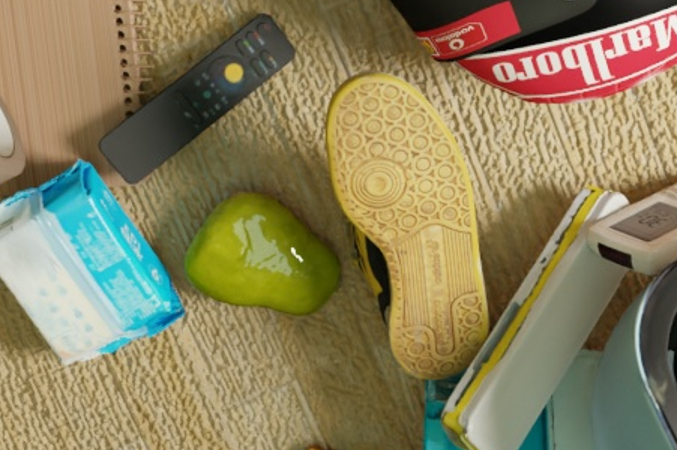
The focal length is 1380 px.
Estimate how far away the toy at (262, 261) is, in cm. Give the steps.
Edge pixels: (184, 261), (339, 262)
Actual size parallel to the image plane ≈ 11.1 cm
Size in the image = √((339 - 184)² + (262 - 261)²) = 155 px
Distance = focal length × actual size / size in the image = 1380 × 11.1 / 155 = 98.8 cm
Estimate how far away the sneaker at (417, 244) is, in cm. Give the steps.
Edge pixels: (357, 75), (464, 369)
Actual size parallel to the image plane ≈ 21.2 cm
Size in the image = √((464 - 357)² + (369 - 75)²) = 313 px
Distance = focal length × actual size / size in the image = 1380 × 21.2 / 313 = 93.5 cm
